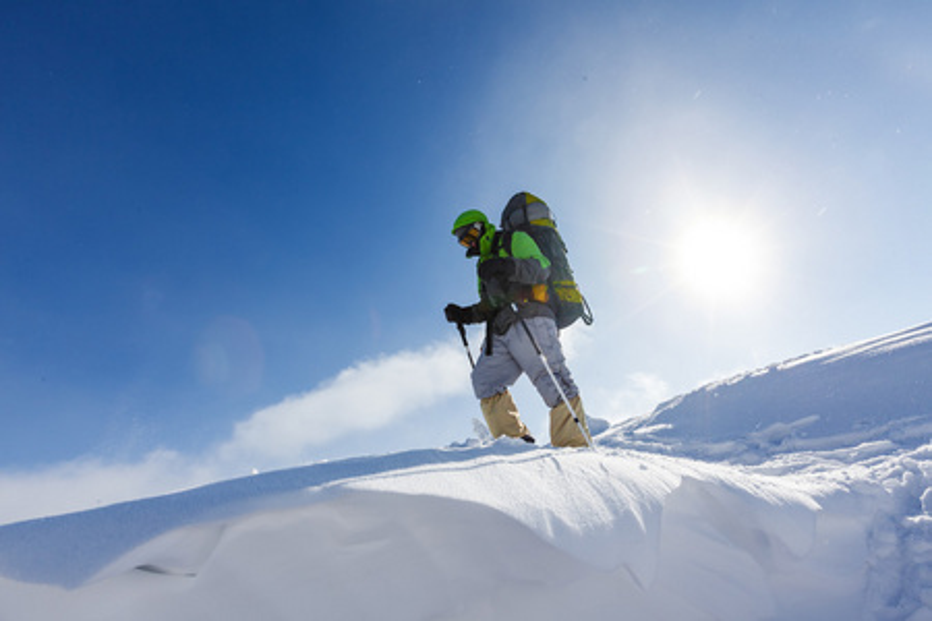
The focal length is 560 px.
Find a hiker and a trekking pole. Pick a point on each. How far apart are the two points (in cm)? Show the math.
Hiker: pixel (508, 334), depth ~ 350.7 cm
Trekking pole: pixel (556, 383), depth ~ 326.2 cm
Difference across the image ~ 38.4 cm
Depth difference = 350.7 - 326.2 = 24.5 cm
Straight-line distance = sqrt(difference across the image**2 + depth difference**2) = sqrt(38.4**2 + 24.5**2) = 45.6 cm
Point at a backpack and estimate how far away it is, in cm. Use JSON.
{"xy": [554, 251], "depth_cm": 379.6}
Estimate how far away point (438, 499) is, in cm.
145.5
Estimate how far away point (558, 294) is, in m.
3.734
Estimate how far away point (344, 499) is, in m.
1.442
